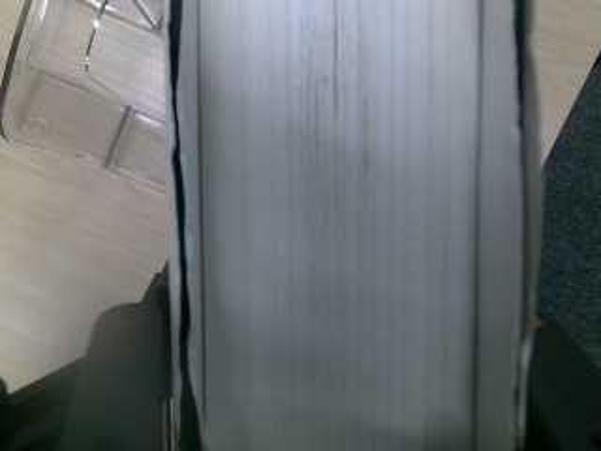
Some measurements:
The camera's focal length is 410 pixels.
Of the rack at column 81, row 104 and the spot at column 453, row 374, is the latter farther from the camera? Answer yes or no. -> no
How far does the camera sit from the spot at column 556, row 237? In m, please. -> Maybe 1.074 meters.
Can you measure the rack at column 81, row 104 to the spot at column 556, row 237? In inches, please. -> The distance is about 44.4 inches.
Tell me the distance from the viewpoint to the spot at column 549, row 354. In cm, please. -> Maybe 6.9 centimeters.
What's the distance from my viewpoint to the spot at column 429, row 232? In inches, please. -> Estimated at 2.5 inches.
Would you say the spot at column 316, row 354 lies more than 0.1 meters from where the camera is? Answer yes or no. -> no
